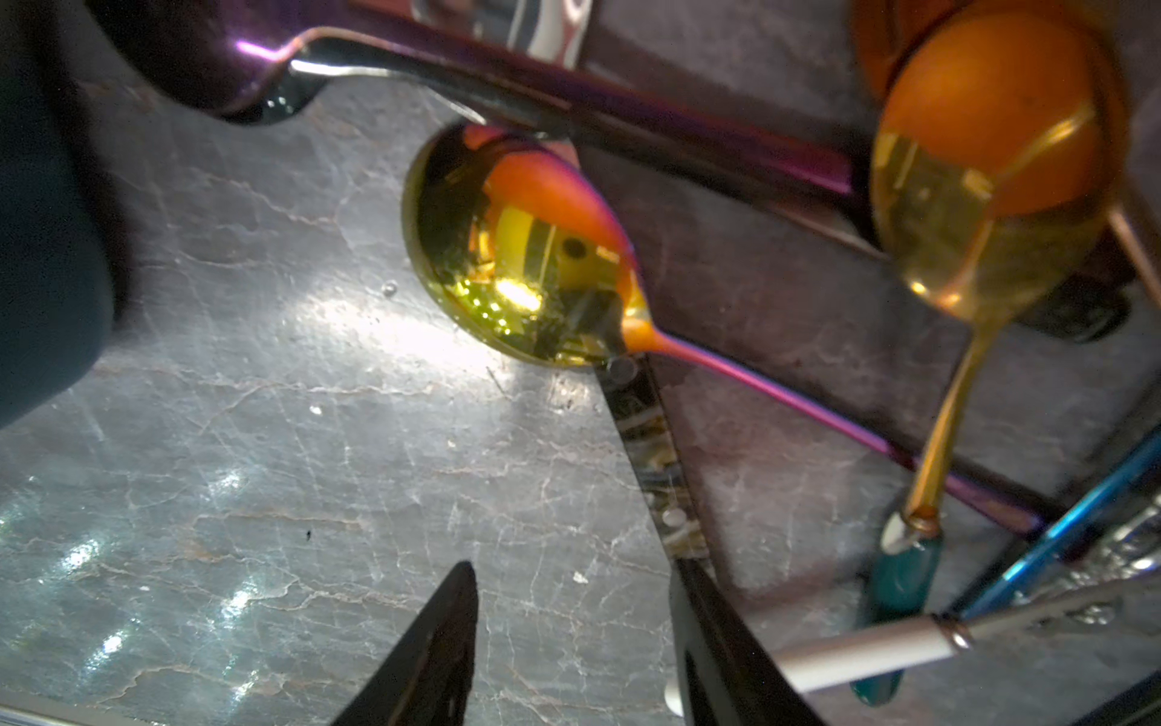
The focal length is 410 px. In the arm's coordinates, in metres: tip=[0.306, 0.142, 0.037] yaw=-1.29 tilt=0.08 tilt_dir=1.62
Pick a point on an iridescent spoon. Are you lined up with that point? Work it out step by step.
Iridescent spoon: pixel (517, 243)
Going straight down, the gripper lands at: (583, 495)
Error right in the picture ≈ -0.013 m
Error up in the picture ≈ 0.071 m
Picture right, in the arm's axes = (cos(yaw), sin(yaw)) = (cos(-1.29), sin(-1.29)) = (0.277, -0.961)
Picture up, in the arm's axes = (-sin(yaw), cos(yaw)) = (0.961, 0.277)
Move = error right × picture right + error up × picture up = -0.013 × (0.277, -0.961) + 0.071 × (0.961, 0.277) = (0.065, 0.032) m
Target = tip + move = (0.306, 0.142) + (0.065, 0.032) = (0.371, 0.174) m
Length of the move = √(0.065² + 0.032²) = 0.072 m
Lined up (within 0.02 m)? 0.072 ≥ 0.02, so no
